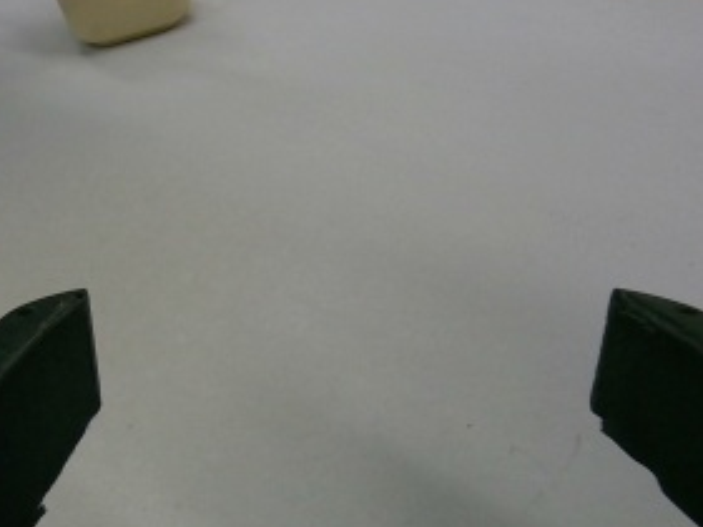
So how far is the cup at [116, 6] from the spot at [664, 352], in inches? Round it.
14
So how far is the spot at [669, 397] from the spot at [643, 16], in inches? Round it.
12
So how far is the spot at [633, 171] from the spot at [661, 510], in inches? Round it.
5
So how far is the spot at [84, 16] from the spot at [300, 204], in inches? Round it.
9
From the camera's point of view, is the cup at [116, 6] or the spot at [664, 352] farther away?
cup at [116, 6]
